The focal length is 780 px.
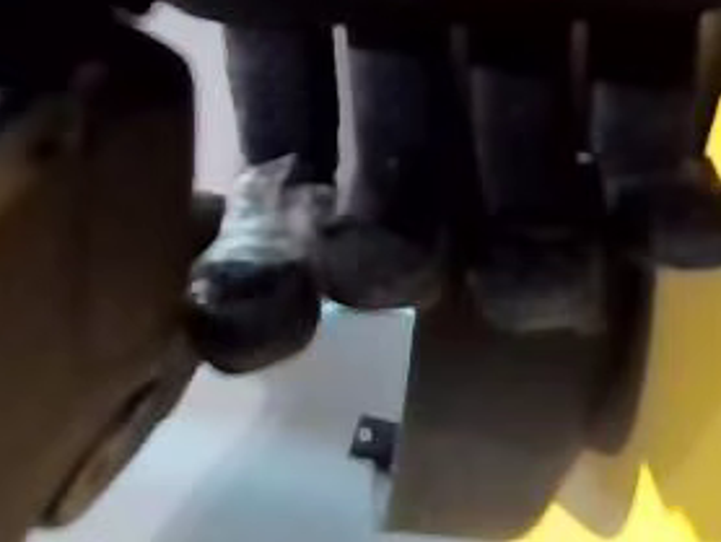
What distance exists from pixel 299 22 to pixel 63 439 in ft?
0.16

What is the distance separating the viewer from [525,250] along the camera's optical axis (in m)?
0.10

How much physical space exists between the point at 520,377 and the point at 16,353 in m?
0.10

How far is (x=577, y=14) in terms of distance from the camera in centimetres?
7.7

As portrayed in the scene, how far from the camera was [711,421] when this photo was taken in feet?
0.40

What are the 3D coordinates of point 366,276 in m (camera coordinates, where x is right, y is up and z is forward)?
(0.001, -0.001, 0.099)

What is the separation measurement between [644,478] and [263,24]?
104mm

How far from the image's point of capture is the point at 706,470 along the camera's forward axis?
123mm

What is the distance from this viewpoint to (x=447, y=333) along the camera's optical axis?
0.14 meters

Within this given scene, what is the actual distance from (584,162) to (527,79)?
0.01 metres

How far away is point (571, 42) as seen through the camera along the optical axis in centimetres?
9.9

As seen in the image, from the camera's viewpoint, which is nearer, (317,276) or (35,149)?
(35,149)

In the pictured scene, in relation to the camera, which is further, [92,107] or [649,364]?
[649,364]

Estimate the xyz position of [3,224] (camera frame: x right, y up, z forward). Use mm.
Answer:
(-24, 3, 54)

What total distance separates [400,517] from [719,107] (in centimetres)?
10.4

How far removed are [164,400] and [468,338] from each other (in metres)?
0.06

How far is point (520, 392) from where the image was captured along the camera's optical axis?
0.14 m

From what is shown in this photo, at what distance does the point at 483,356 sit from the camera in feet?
0.46

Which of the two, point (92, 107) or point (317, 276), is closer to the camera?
point (92, 107)

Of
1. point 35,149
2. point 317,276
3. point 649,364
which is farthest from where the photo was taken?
point 649,364

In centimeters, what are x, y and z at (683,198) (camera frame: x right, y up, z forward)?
(4.2, 0.9, 10.1)

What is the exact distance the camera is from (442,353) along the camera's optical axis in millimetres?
141

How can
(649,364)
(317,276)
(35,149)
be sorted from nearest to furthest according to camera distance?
(35,149), (317,276), (649,364)
